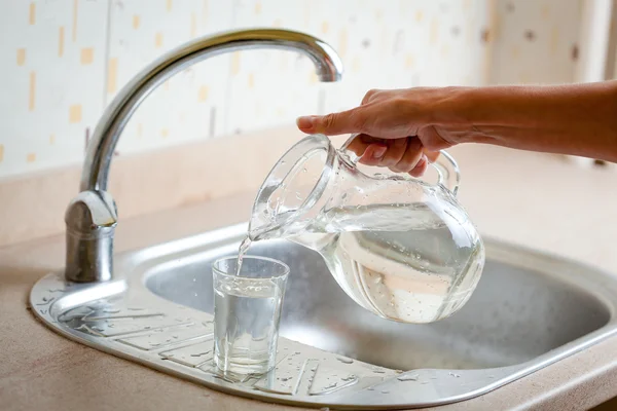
the pitcher handle length estimate: 0.1 m
max-extent winner the chrome faucet vs the clear glass tumbler: the chrome faucet
the clear glass tumbler distance from lens: 1.3 m
lens-to-glass pitcher at 374,229 distance: 1.3 m
